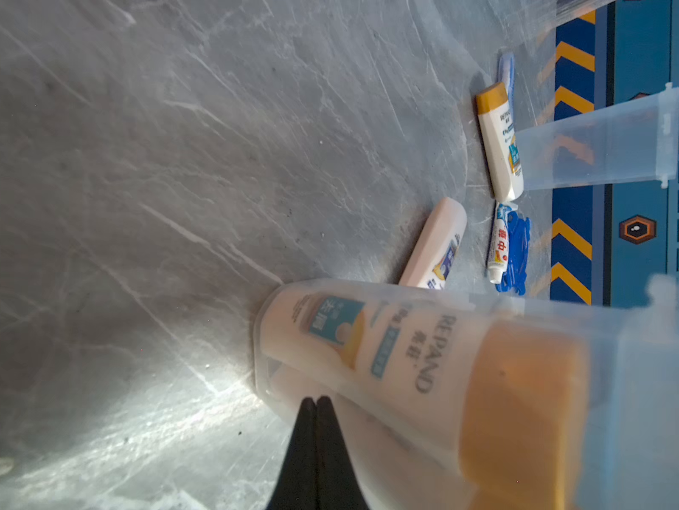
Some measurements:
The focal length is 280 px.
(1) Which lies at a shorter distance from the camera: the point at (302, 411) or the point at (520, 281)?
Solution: The point at (302, 411)
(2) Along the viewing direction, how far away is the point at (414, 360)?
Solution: ~92 millimetres
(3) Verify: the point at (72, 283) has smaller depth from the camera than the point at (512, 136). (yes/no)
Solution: Yes
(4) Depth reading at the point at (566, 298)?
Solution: ~611 millimetres
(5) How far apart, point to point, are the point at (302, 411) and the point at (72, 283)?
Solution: ~90 millimetres
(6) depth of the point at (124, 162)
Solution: ~103 millimetres
